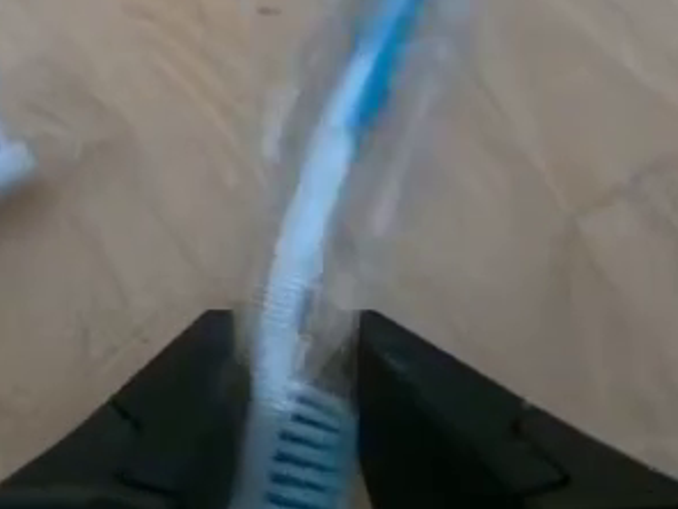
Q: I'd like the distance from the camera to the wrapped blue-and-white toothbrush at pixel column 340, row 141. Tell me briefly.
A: Somewhere near 107 millimeters.
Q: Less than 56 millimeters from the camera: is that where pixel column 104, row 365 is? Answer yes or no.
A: no
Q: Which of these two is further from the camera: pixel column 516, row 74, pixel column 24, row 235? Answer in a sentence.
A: Pixel column 516, row 74 is more distant.
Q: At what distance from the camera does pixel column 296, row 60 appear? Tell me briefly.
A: About 123 millimeters.
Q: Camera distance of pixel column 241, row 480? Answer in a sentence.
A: It's 95 millimeters away.
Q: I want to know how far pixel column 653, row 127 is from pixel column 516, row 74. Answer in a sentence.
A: The distance is about 25 millimeters.
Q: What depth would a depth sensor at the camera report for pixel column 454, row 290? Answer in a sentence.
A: I'd estimate 122 millimeters.
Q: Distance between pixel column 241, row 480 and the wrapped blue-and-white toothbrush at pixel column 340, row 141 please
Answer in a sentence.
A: My estimate is 48 millimeters.
